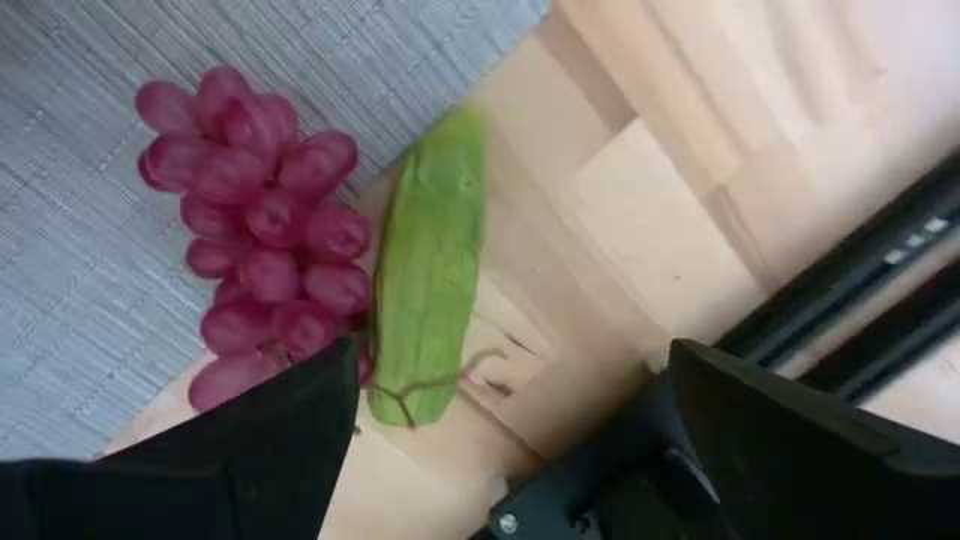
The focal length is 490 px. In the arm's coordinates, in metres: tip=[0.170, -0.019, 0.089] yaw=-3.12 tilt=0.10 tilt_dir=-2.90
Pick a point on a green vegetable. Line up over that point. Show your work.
Green vegetable: pixel (431, 246)
Where the gripper would land: (485, 257)
Offset right in the image ~ -0.019 m
Offset up in the image ~ 0.006 m
Image right, in the arm's axes = (cos(yaw), sin(yaw)) = (cos(-3.12), sin(-3.12)) = (-1.000, -0.022)
Image up, in the arm's axes = (-sin(yaw), cos(yaw)) = (0.022, -1.000)
Move = offset right * image right + offset up * image up = -0.019 * (-1.000, -0.022) + 0.006 * (0.022, -1.000) = (0.019, -0.006) m
New position = tip + move = (0.170, -0.019) + (0.019, -0.006) = (0.189, -0.025) m
Distance to move = sqrt(0.019**2 + (-0.006)**2) = 0.01992 m
Already lined up (within 0.02 m)? 0.01992 < 0.02, so yes
